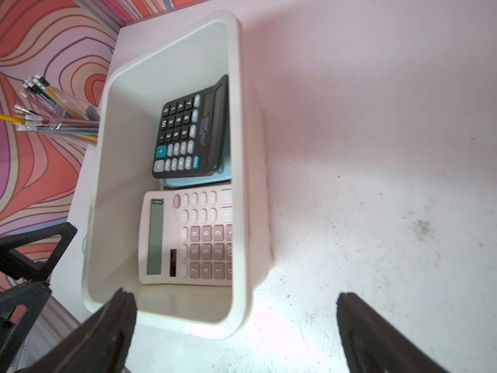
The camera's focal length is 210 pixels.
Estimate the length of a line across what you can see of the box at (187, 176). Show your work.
Physical span ~ 30.0 cm
Edges: (170, 330), (205, 18)
Span in pixels = sqrt((205 - 170)**2 + (330 - 18)**2) = 314 px
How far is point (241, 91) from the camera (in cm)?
19.2
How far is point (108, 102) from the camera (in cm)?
29.7
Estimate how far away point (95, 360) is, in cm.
7.1
